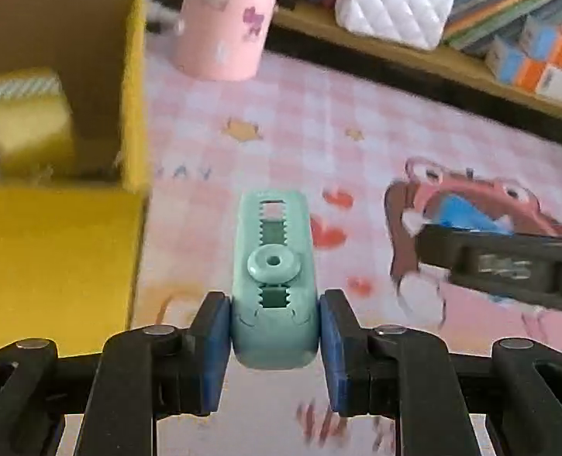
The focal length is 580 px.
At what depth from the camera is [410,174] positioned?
0.495 m

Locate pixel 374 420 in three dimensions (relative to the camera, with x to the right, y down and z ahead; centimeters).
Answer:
(4.8, 10.2, 28.9)

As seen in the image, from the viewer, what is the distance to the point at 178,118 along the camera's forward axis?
0.462m

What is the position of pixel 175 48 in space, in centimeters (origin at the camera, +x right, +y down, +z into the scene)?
(-10.1, -17.0, 52.8)

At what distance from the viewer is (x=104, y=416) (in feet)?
0.244

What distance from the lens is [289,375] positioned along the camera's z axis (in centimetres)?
29.9

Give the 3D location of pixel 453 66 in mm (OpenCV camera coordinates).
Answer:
(202, -185, 635)

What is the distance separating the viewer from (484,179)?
52.7cm

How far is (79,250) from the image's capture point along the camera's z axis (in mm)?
202

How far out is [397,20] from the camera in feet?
1.990

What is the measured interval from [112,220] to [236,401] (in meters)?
0.126

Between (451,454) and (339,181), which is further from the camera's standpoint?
(339,181)

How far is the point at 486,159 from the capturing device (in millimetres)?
559

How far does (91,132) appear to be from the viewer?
0.397 meters

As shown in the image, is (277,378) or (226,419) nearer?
(226,419)

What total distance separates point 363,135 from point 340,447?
32.2 cm

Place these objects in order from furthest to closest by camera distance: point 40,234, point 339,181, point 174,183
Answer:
point 339,181 > point 174,183 > point 40,234

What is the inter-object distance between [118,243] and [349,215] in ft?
0.800

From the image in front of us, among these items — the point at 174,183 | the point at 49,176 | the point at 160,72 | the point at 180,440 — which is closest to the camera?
the point at 180,440

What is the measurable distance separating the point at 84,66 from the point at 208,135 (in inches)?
4.85

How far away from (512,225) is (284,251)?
39.5cm

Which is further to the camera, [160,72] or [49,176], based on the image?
[160,72]

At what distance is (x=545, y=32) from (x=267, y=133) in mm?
385
